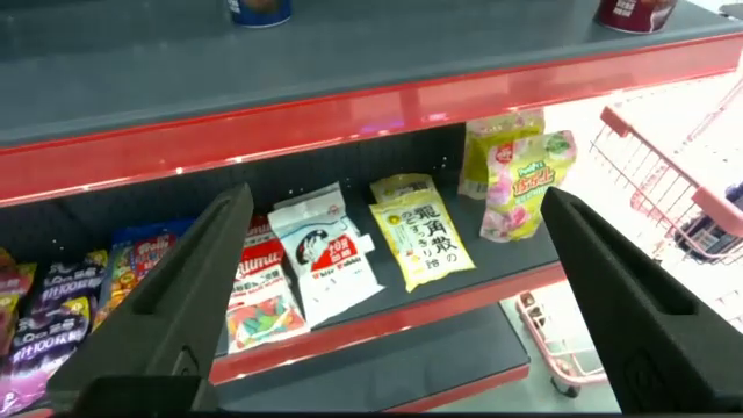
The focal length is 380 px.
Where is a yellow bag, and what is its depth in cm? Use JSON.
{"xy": [416, 225], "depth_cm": 70.8}
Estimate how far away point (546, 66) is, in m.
0.341
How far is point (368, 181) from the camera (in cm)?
80.9
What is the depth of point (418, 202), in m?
0.748
